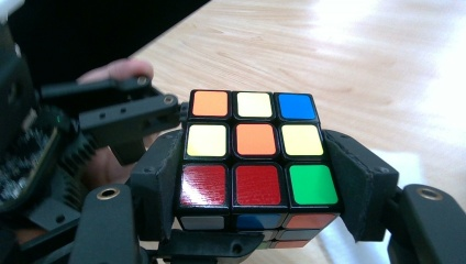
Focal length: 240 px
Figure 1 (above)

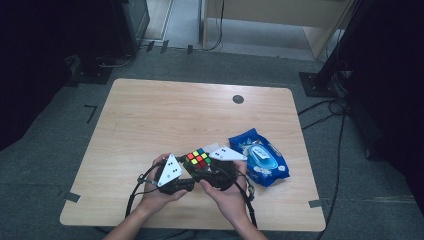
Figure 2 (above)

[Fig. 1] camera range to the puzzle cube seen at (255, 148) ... 3 in
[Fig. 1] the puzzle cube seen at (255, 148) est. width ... 2 in
